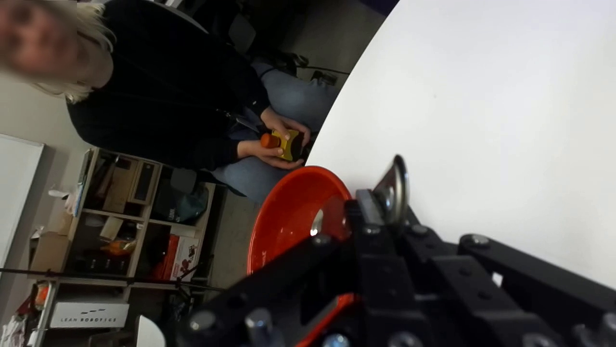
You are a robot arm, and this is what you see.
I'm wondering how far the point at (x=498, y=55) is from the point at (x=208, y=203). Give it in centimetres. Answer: From the point at (x=208, y=203) to the point at (x=498, y=55) it is 199.7 cm.
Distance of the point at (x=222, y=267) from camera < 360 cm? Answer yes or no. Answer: Yes.
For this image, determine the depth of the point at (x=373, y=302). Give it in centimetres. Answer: Measured from the camera, the point at (x=373, y=302) is 8.4 cm away.
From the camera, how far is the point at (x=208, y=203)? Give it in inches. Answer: In camera coordinates, the point at (x=208, y=203) has a depth of 83.1 in.
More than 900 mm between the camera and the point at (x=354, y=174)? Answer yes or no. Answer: No.
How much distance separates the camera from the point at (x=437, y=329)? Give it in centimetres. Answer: The camera is separated from the point at (x=437, y=329) by 8.4 cm.
